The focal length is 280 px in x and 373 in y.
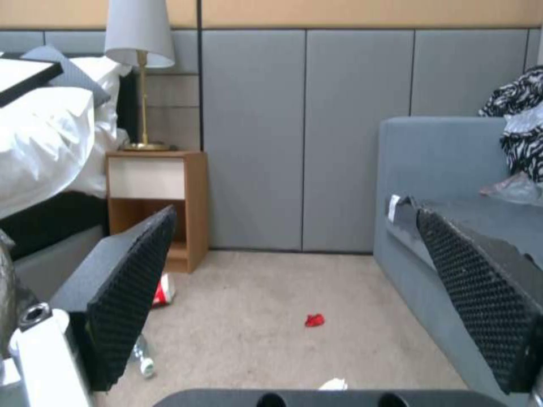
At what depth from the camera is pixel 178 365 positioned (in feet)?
2.53

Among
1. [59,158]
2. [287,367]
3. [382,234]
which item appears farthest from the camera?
[382,234]

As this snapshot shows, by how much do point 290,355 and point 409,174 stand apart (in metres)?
0.87

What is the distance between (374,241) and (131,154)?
1.22 meters

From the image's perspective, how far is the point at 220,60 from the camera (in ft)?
4.82

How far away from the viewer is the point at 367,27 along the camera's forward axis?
1.37 m

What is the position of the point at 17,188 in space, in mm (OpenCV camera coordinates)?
(-749, -30, 808)

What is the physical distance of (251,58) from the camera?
1450mm

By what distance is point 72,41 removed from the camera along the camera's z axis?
4.936ft

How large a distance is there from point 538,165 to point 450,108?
42.3cm

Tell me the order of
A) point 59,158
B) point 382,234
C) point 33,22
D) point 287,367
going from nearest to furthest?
point 287,367 → point 59,158 → point 382,234 → point 33,22

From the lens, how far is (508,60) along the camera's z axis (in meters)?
1.32

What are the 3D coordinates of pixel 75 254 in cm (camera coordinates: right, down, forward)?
(-77.3, 15.5, 107.9)

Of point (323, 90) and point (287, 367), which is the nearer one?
point (287, 367)

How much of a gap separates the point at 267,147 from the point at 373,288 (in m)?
0.76

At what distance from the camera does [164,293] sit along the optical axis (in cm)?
104.0

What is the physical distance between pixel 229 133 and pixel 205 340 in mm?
906

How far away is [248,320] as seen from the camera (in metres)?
0.97

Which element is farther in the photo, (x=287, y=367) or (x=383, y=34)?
(x=383, y=34)

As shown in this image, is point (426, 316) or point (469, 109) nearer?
point (426, 316)

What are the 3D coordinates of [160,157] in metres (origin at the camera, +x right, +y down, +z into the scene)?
(-0.499, -0.150, 1.236)

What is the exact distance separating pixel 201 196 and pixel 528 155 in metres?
1.48

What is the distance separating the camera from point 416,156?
126.3 centimetres
